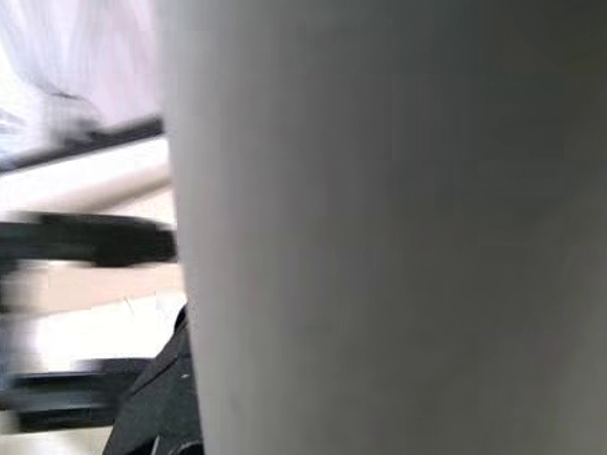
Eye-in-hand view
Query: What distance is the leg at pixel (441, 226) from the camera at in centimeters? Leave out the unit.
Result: 4.3
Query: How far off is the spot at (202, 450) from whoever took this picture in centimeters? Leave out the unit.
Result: 6.4
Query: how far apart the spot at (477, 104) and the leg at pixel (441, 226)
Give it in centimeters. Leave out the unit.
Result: 1.0
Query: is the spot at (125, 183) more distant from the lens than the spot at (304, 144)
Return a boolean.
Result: True
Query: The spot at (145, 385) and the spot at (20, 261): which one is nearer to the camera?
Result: spot at (145, 385)
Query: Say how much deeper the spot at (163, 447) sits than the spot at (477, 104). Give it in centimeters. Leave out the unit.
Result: 2.4
